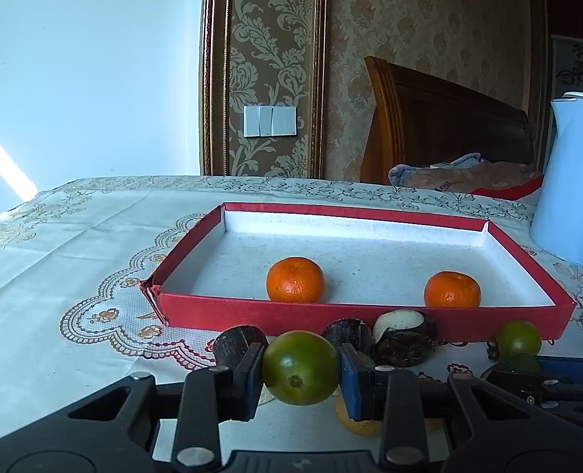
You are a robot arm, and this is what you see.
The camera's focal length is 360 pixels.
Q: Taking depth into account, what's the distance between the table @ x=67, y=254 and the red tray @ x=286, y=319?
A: ~28.1 cm.
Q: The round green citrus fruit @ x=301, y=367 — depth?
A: ~12.8 cm.
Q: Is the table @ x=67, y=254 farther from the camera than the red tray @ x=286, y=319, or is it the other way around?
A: The table.
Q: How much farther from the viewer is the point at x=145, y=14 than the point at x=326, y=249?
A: ~37.7 cm.
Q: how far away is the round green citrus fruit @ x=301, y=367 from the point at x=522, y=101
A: ~294.1 cm.
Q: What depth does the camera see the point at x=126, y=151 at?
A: ~86.0 cm.
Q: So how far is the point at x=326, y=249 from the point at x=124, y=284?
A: ~20.4 cm.
